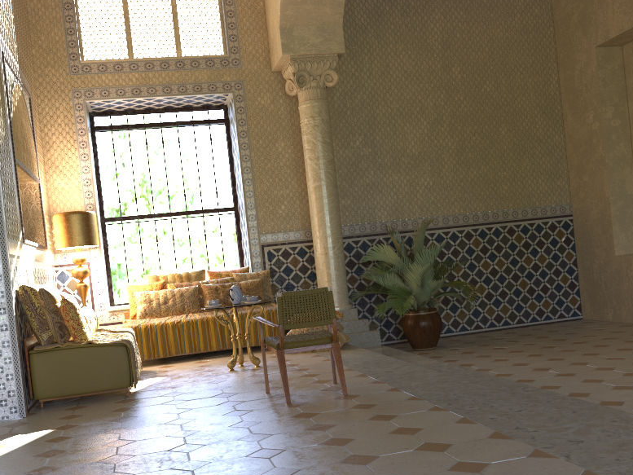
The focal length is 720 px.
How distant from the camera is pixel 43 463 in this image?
20.1 feet

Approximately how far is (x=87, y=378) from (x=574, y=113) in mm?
11524

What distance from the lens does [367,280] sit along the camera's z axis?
1477 centimetres

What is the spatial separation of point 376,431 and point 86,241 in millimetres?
7976

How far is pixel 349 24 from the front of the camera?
14994 millimetres

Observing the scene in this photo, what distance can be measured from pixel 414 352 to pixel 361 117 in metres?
4.93

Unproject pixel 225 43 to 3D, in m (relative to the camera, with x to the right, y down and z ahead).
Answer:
(-1.83, -3.86, 14.61)

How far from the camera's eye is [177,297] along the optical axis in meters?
13.1

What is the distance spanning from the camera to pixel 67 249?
13.4 m

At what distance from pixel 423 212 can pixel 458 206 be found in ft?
2.61

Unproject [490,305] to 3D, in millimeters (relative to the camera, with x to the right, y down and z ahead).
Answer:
(3704, 1459, 15368)

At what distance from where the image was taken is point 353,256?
14726mm

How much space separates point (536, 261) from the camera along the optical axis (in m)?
15.7

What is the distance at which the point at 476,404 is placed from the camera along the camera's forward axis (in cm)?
676

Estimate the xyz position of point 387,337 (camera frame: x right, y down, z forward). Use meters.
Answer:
(1.46, 2.07, 14.80)

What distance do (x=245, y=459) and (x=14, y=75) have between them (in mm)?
7948

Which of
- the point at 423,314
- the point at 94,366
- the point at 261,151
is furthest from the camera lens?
the point at 261,151

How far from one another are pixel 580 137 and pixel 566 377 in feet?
24.5

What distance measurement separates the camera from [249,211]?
14.3 metres

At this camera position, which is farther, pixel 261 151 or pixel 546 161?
pixel 546 161

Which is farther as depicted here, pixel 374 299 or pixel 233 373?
pixel 374 299

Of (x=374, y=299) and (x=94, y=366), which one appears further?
(x=374, y=299)

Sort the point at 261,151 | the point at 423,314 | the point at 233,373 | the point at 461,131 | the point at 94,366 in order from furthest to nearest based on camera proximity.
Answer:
the point at 461,131 → the point at 261,151 → the point at 423,314 → the point at 233,373 → the point at 94,366
